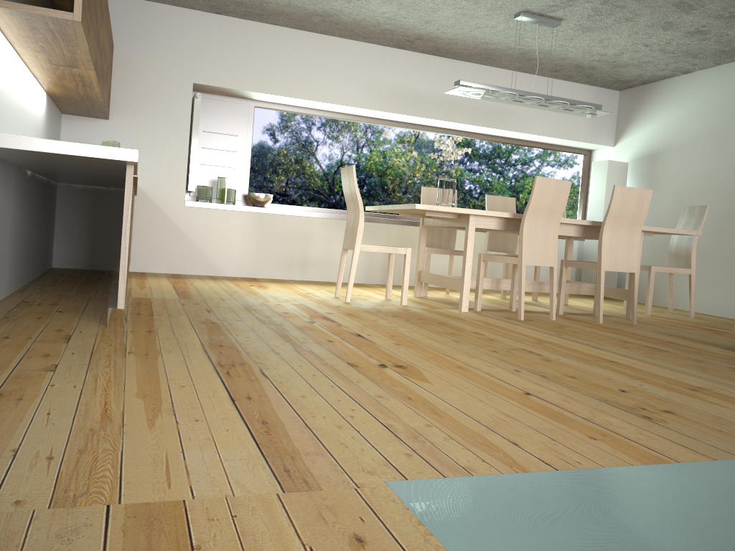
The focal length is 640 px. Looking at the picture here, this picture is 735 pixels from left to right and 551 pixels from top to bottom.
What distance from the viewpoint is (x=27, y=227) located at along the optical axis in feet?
13.7

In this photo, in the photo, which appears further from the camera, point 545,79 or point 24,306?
point 545,79

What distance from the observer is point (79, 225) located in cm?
565

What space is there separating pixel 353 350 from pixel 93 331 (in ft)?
3.74

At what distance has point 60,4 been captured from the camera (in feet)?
14.9

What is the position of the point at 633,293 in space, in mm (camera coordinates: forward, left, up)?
(4808, -2010, -277)

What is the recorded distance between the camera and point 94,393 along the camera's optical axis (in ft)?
6.01

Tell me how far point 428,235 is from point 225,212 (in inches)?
77.1

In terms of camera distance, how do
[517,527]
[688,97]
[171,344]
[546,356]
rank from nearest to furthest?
1. [517,527]
2. [171,344]
3. [546,356]
4. [688,97]

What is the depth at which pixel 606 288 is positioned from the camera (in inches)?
215

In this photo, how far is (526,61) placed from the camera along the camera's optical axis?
6654 millimetres

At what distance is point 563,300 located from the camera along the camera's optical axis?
5.08 metres

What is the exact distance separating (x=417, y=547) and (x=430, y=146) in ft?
21.1

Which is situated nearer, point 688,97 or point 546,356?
point 546,356

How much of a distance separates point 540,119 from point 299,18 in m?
2.99

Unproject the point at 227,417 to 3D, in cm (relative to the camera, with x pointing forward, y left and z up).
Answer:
(170, 38, -43)

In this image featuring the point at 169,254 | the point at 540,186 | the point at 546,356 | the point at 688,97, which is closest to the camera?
the point at 546,356

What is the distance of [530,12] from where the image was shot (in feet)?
17.2

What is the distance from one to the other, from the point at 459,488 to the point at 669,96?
6.66 m

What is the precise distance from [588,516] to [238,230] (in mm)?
5214

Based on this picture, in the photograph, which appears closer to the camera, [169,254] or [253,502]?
[253,502]

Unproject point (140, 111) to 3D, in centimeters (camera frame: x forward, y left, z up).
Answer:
(577, 206, 131)

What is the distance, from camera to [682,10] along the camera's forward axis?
495 centimetres
